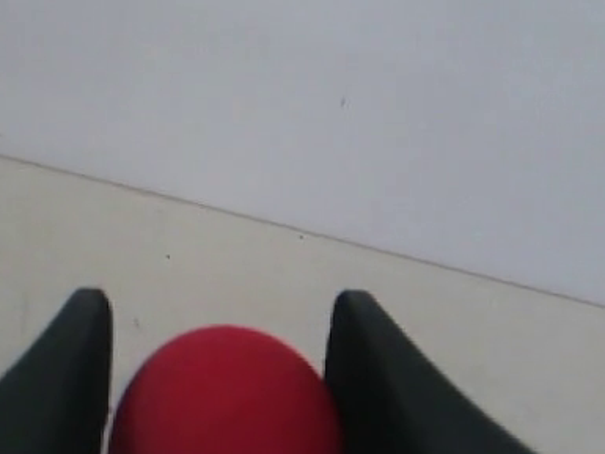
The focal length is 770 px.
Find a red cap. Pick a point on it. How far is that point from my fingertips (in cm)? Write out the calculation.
Where the fingertips would meet: at (227, 348), depth: about 12.0 cm
Red cap: at (225, 432), depth: about 9.8 cm
Ahead = object depth - fingertip depth = 9.8 - 12.0 = -2.2 cm
Right of the fingertips: about 0.0 cm
Down from the fingertips: about 0.5 cm
Distance = sqrt(ahead^2 + right^2 + down^2) = sqrt((-2.2)^2 + 0.0^2 + 0.5^2) = 2.3 cm
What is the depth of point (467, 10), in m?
0.29
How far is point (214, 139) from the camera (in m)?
0.36
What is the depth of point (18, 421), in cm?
8.0
